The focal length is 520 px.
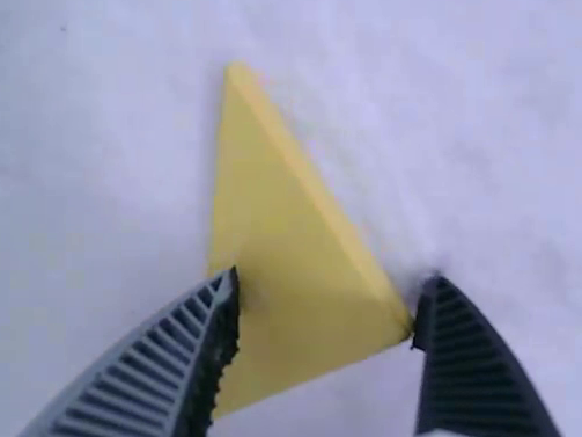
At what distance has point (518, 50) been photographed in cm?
10.7

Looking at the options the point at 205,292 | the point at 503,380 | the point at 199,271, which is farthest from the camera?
the point at 199,271

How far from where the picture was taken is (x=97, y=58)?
0.12m

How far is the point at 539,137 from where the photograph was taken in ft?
0.37

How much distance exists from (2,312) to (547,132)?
6.28 inches

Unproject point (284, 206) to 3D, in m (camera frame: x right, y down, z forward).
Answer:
(-0.002, -0.003, 0.120)

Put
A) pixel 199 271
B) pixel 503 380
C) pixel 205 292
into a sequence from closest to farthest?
pixel 503 380 < pixel 205 292 < pixel 199 271

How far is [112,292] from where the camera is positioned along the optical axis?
151mm

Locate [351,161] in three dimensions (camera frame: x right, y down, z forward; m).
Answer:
(0.014, -0.013, 0.122)

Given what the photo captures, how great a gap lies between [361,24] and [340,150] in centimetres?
2.8

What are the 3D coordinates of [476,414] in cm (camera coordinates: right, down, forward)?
(3.0, 3.2, 8.8)

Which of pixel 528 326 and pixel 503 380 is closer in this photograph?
pixel 503 380

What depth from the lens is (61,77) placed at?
5.08 inches

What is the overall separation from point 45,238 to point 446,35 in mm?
118

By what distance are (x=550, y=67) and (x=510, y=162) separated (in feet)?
0.07

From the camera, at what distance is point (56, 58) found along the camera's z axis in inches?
5.02

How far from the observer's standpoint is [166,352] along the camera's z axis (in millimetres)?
97

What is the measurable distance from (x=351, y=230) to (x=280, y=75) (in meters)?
0.04

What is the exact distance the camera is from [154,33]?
0.12m

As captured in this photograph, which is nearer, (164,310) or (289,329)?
(164,310)

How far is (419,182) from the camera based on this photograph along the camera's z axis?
0.398ft

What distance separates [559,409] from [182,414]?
0.322ft
